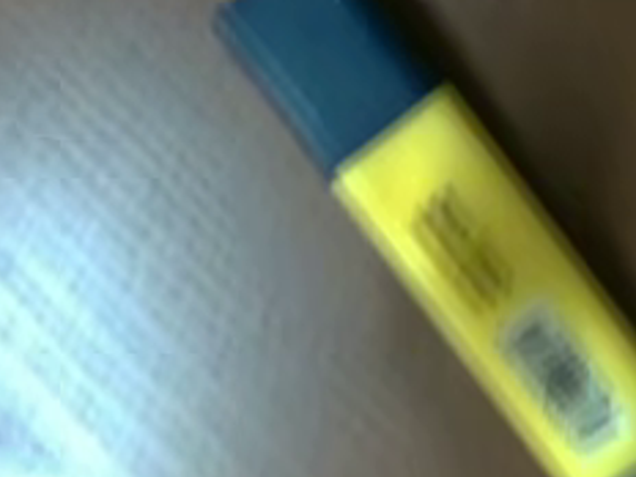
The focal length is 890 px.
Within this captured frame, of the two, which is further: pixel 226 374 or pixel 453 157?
pixel 226 374

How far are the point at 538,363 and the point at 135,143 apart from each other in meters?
0.085

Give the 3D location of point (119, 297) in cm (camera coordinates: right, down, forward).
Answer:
(-3.8, 1.2, 17.7)

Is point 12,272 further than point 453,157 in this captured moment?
Yes

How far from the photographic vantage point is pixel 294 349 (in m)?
0.173

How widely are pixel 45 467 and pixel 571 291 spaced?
0.111 metres

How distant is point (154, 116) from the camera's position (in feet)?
0.560

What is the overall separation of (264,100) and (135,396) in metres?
0.064

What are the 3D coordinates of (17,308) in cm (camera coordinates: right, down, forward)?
(-5.8, 1.4, 18.0)

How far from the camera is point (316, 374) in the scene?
0.568 feet

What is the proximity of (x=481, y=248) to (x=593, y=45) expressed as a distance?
0.042m

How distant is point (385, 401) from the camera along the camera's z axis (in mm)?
172

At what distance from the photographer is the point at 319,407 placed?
17.4 centimetres

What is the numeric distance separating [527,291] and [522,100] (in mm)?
35

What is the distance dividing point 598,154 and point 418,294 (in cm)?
4.2

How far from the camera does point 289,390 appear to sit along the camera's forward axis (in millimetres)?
174

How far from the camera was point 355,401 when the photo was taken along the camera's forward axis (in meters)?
0.173

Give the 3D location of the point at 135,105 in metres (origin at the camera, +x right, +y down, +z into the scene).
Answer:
(-0.033, -0.024, 0.171)

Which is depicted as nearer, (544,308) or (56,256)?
(544,308)

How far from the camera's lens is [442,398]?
0.170m

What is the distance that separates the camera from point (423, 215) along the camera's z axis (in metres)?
0.154
